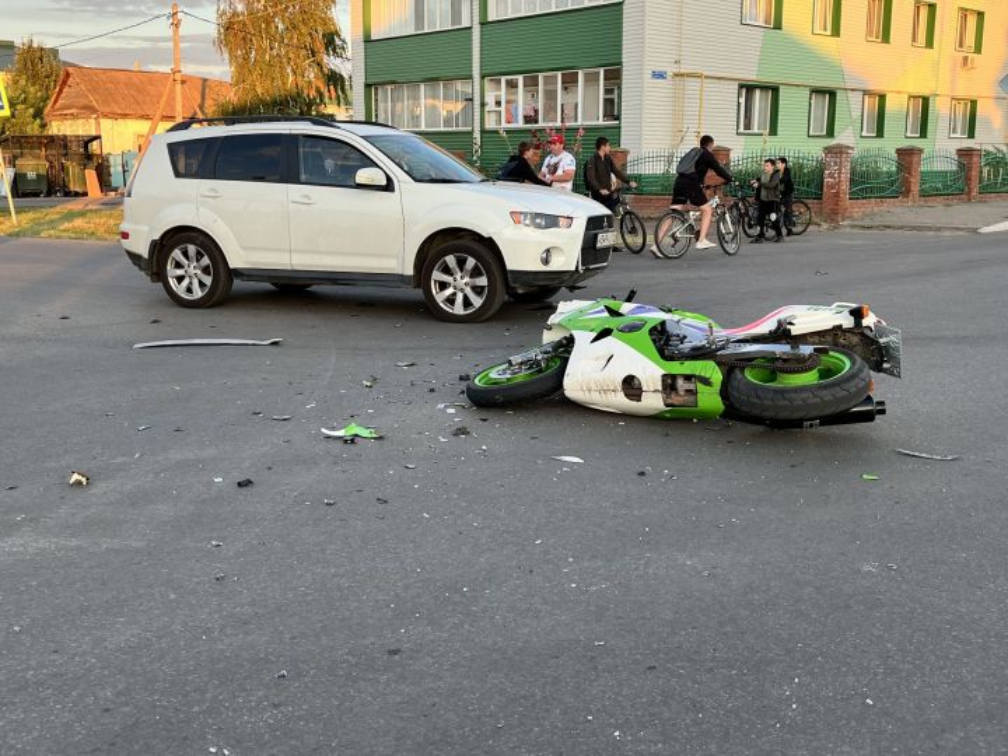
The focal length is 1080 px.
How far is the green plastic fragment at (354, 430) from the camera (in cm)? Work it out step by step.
Endpoints: (320, 431), (379, 433)
Actual size ≈ 34.1 cm
Size in pixels = √((379 − 320)² + (433 − 431)²) = 59 px
Distance = focal length × actual size ÷ size in pixels = 1080 × 34.1 ÷ 59 = 624.2 cm
